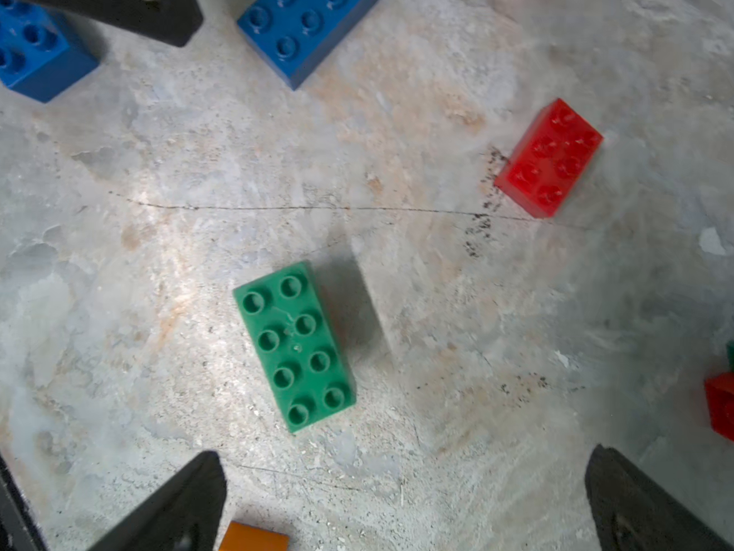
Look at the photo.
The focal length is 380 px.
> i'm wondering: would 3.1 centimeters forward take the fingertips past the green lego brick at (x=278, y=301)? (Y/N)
N
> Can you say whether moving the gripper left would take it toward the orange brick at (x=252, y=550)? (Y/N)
Y
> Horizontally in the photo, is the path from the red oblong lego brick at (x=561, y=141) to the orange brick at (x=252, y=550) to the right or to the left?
left
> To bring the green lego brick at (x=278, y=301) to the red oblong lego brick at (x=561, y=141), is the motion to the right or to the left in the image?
right
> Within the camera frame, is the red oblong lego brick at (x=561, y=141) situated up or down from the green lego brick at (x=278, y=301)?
up
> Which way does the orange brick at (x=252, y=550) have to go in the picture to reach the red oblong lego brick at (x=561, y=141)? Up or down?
up
